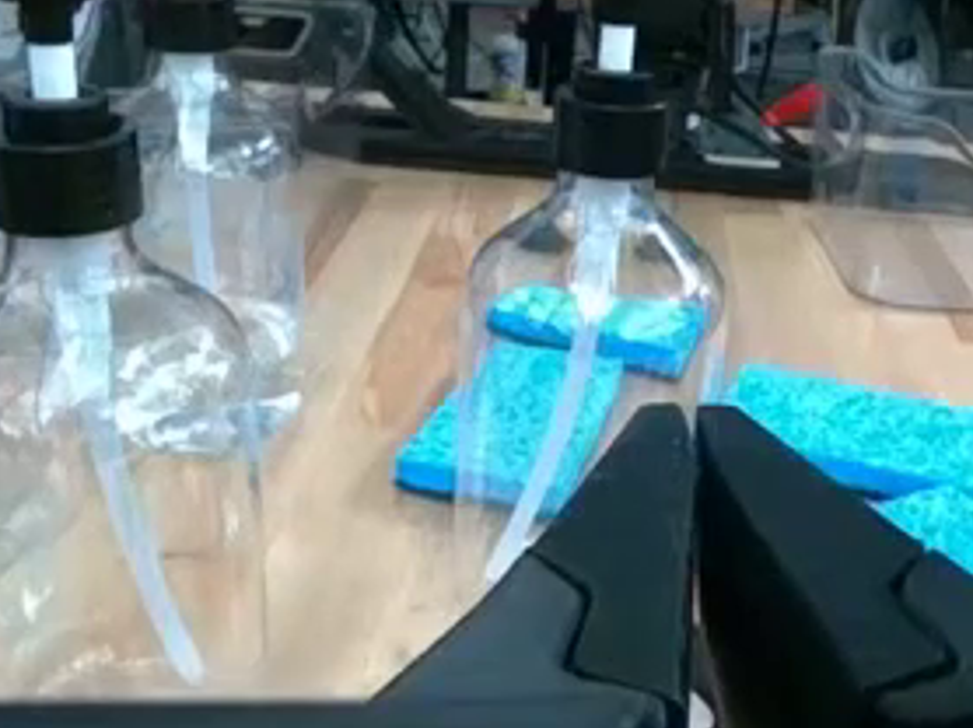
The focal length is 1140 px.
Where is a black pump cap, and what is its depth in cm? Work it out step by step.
Pixel: (64, 190)
Opposite edges: (59, 104), (65, 237)
Size in the image = sqrt((65 - 59)^2 + (237 - 104)^2) = 133 px
Real size ≈ 2.6 cm
Distance from the camera = focal length * real size / size in the image = 1140 * 2.6 / 133 = 22.3 cm
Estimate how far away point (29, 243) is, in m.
0.225
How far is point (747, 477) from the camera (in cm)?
8.9
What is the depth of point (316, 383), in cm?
47.6
